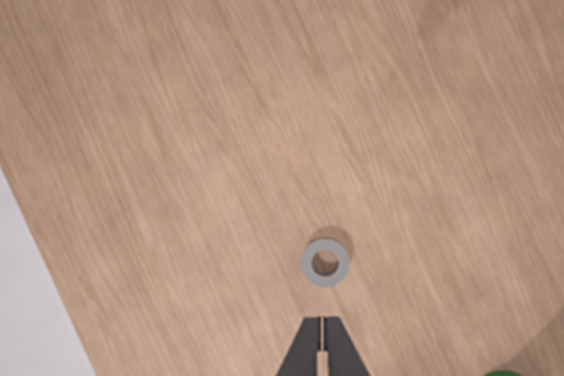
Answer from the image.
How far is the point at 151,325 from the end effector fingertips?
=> ~0.340 meters
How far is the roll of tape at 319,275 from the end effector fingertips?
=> ~0.228 meters
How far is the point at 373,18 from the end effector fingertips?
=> ~0.368 meters
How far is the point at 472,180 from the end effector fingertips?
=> ~0.313 meters
